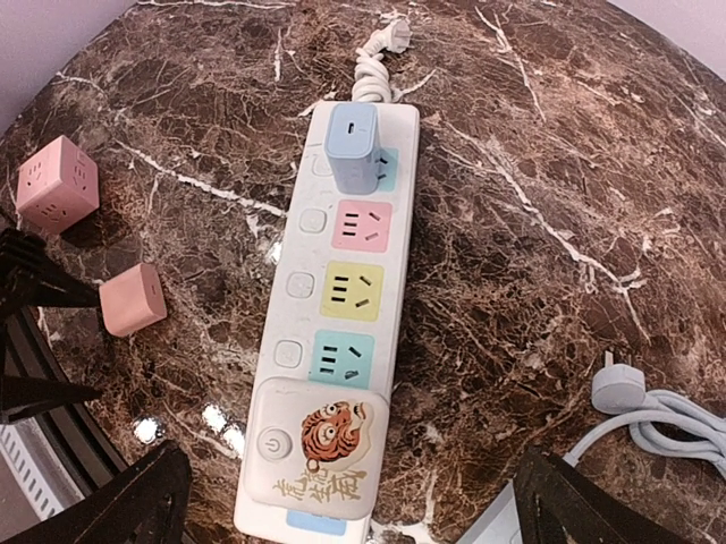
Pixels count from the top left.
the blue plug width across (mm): 30
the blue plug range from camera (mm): 210
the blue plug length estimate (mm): 57
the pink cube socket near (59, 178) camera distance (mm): 252
